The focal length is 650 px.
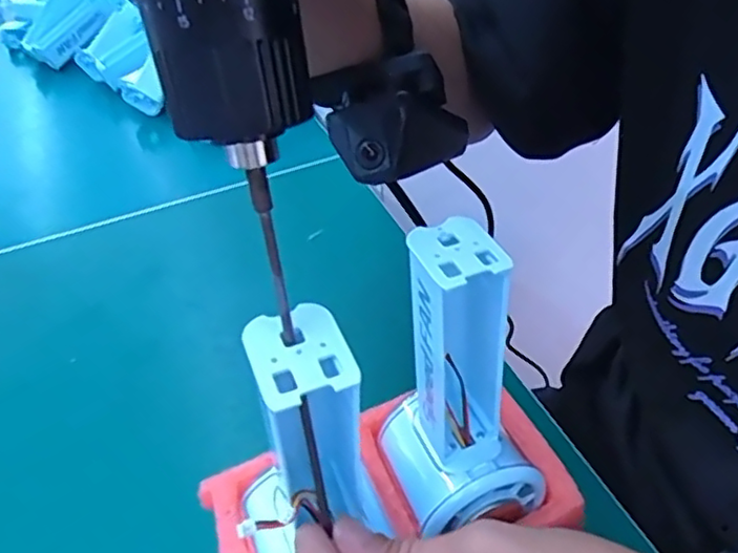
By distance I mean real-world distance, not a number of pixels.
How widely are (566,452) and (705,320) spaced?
0.087m

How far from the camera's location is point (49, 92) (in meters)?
0.786

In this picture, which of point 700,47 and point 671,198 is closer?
point 700,47

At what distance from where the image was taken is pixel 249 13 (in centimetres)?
13.3

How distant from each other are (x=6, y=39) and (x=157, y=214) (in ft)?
1.730

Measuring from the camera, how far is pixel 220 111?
5.64 inches

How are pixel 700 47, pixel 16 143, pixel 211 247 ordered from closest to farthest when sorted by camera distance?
pixel 700 47 → pixel 211 247 → pixel 16 143

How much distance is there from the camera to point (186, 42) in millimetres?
135

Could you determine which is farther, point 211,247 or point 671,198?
point 211,247

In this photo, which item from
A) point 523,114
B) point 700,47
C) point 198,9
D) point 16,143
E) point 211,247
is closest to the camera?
point 198,9

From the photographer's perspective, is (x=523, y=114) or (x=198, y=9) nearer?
(x=198, y=9)

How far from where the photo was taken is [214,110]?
143 mm

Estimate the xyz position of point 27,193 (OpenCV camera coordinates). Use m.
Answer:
(-0.291, -0.070, 0.578)

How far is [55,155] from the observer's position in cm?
65.3

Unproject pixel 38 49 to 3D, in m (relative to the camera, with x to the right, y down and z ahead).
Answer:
(-0.396, -0.272, 0.814)

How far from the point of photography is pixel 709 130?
0.257 meters

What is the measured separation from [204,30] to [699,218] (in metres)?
0.224

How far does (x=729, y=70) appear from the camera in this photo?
239 millimetres

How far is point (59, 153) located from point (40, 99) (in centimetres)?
16.1

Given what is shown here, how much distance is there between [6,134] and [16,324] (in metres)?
0.323

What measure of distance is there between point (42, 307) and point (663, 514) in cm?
43.2

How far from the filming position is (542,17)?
28.6 cm

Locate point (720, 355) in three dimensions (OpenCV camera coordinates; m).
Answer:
(0.159, 0.036, 0.284)
